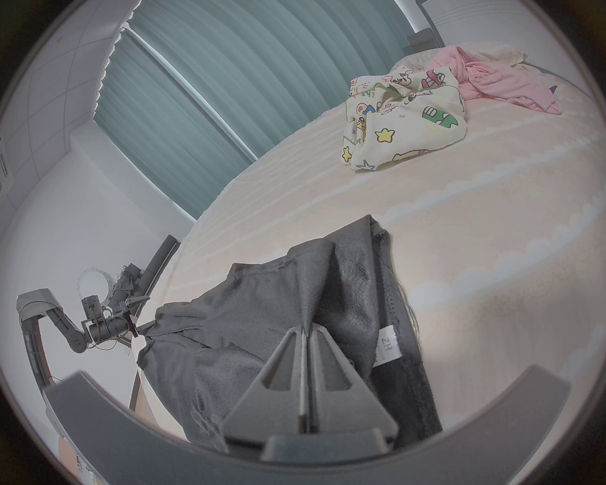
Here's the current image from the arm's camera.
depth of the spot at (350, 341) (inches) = 3.3
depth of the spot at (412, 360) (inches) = 2.6
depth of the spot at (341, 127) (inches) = 16.3
